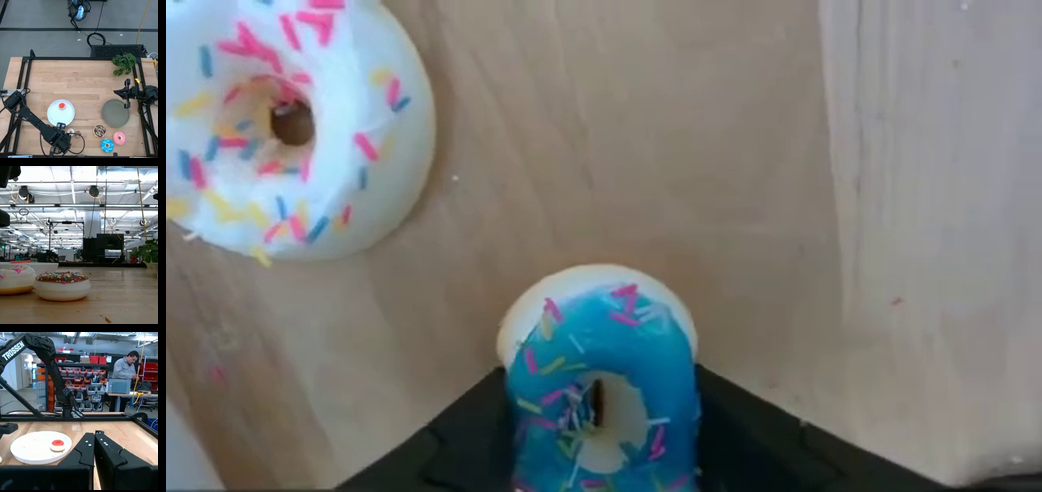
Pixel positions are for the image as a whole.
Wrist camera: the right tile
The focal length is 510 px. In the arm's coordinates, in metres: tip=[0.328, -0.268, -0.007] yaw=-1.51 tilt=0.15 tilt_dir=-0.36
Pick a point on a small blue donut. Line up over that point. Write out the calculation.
Small blue donut: at (599, 411)
Going straight down, the gripper lands at: (591, 375)
Error right in the image ≈ -0.001 m
Error up in the image ≈ 0.000 m
Image right, in the arm's axes = (cos(yaw), sin(yaw)) = (cos(-1.51), sin(-1.51)) = (0.061, -0.998)
Image up, in the arm's axes = (-sin(yaw), cos(yaw)) = (0.998, 0.061)
Move = error right × image right + error up × image up = -0.001 × (0.061, -0.998) + 0.000 × (0.998, 0.061) = (0.000, 0.001) m
New position = tip + move = (0.328, -0.268) + (0.000, 0.001) = (0.328, -0.267) m
Length of the move = √(0.000² + 0.001²) = 0.001 m
Lined up already (within 0.02 m)? 0.001 < 0.02, so yes
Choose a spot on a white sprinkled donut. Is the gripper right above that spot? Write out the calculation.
White sprinkled donut: at (266, 127)
Going straight down, the gripper lands at: (591, 375)
Error right in the image ≈ -0.058 m
Error up in the image ≈ 0.051 m
Image right, in the arm's axes = (cos(yaw), sin(yaw)) = (cos(-1.51), sin(-1.51)) = (0.061, -0.998)
Image up, in the arm's axes = (-sin(yaw), cos(yaw)) = (0.998, 0.061)
Move = error right × image right + error up × image up = -0.058 × (0.061, -0.998) + 0.051 × (0.998, 0.061) = (0.047, 0.061) m
New position = tip + move = (0.328, -0.268) + (0.047, 0.061) = (0.375, -0.207) m
Length of the move = √(0.047² + 0.061²) = 0.077 m
Lined up (within 0.02 m)? 0.077 ≥ 0.02, so no
